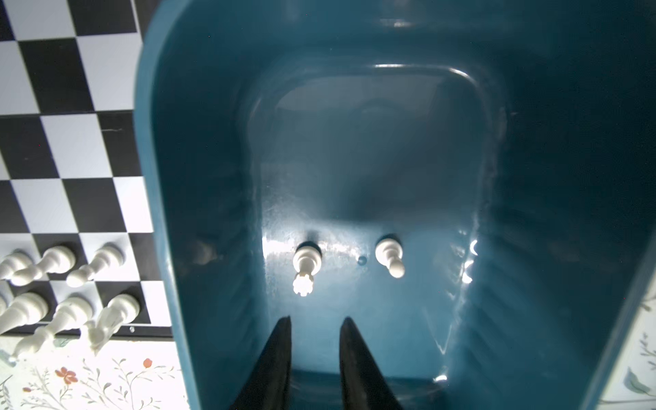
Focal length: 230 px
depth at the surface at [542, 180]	10.3cm.
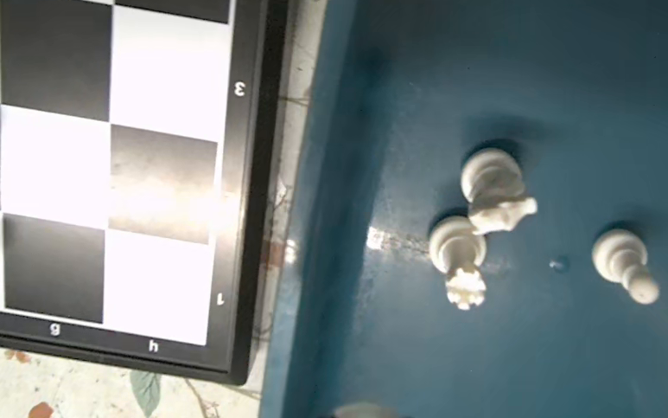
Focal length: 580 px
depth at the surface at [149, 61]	16.1cm.
